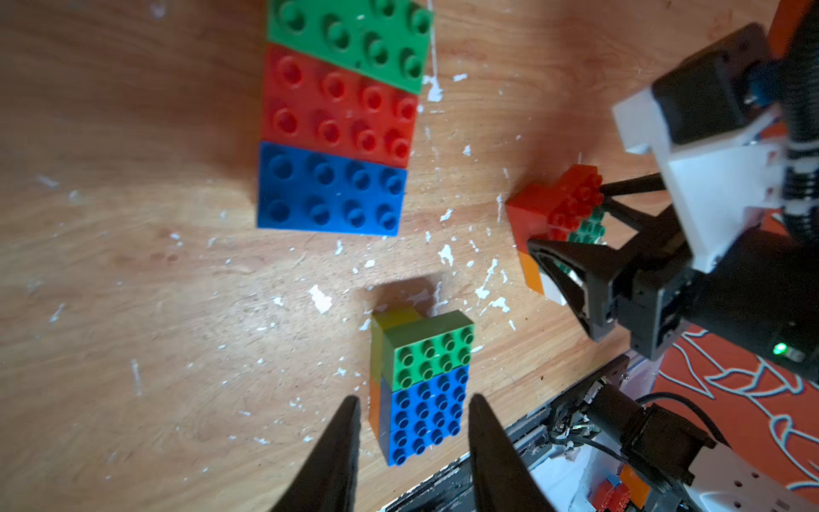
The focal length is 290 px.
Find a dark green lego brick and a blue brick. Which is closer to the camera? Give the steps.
Dark green lego brick: pixel (428, 345), depth ≈ 18.3 cm
Blue brick: pixel (320, 193), depth ≈ 12.2 cm
Comparison: 12.2 < 18.3
Closer to the camera: blue brick
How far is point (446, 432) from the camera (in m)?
0.224
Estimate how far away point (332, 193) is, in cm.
12.4
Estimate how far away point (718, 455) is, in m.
0.344
